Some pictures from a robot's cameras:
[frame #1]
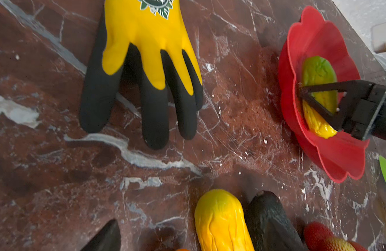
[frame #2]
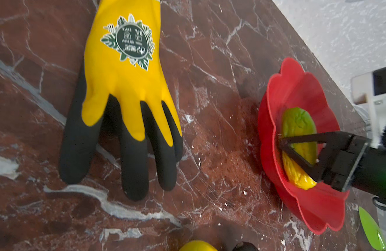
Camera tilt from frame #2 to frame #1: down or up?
Down.
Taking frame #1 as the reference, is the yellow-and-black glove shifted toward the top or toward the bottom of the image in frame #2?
Toward the bottom.
